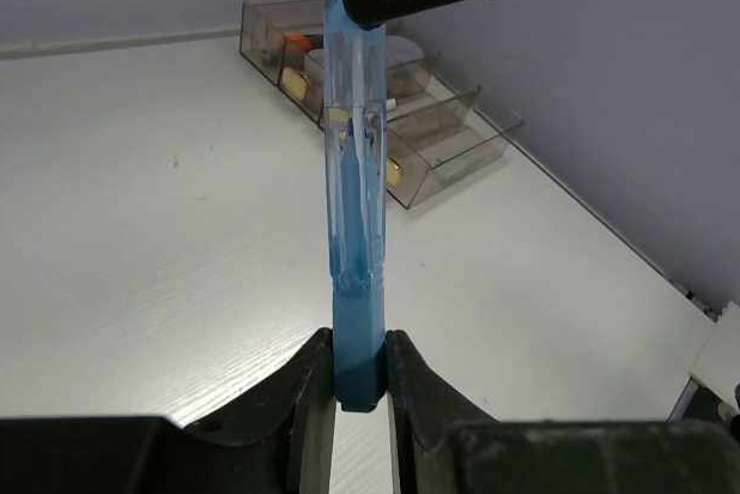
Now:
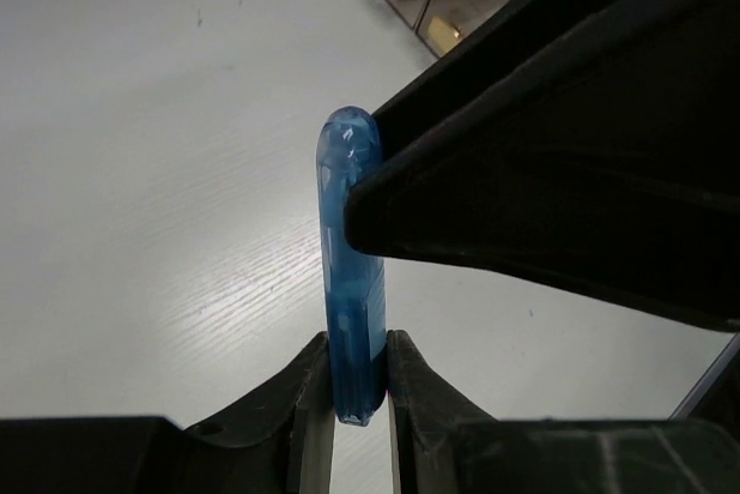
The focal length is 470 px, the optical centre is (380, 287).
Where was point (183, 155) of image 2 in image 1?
[158, 273]
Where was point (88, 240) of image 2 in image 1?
[63, 352]
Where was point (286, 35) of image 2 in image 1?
[251, 172]
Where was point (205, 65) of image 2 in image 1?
[179, 198]
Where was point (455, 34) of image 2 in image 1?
[394, 166]
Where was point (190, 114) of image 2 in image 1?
[166, 238]
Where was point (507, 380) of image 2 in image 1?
hidden
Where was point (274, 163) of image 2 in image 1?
[242, 277]
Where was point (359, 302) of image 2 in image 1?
moved
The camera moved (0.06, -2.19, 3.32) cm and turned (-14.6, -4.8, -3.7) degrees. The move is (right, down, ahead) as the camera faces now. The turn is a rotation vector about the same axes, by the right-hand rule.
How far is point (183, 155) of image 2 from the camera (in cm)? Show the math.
In image 1: (158, 273)
Lens distortion: small
With the camera's turn undone = (158, 273) rotated by (14.6, 4.8, 3.7) degrees = (201, 139)
Parallax in x = 201 - 183 = 18 px
Pixels from centre = 201 - 380 = -179 px
Depth = (focal length * move right - pixels from centre * move ahead) / parallax = (470 * 0.06 - (-179) * 3.32) / 18 = (28.2 - (-594.28)) / 18 = 622.48 / 18 = 34.6 cm
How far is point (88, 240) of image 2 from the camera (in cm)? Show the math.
In image 1: (63, 352)
Lens distortion: small
With the camera's turn undone = (63, 352) rotated by (14.6, 4.8, 3.7) degrees = (117, 213)
Parallax in x = 117 - 88 = 29 px
Pixels from centre = 117 - 380 = -263 px
Depth = (focal length * move right - pixels from centre * move ahead) / parallax = (470 * 0.06 - (-263) * 3.32) / 29 = (28.2 - (-873.16)) / 29 = 901.36 / 29 = 31.1 cm
